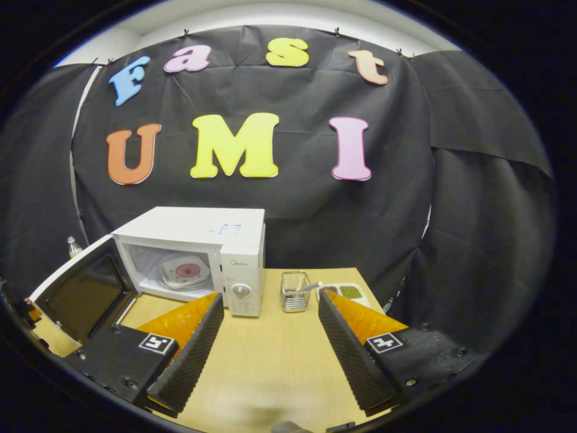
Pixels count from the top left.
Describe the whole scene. A fisheye view shows two gripper fingers with orange parts reaching over a light wooden table. On the table are a white microwave with its door open, a small metal wire basket and a light-coloured tray holding something green. Black fabric hangs behind, with colourful letters spelling "Fast UMI".
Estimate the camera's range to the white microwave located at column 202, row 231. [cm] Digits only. 45.7
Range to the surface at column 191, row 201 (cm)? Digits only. 72.6
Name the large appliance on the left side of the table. A white microwave.
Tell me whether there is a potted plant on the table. No, there is no potted plant on the table.
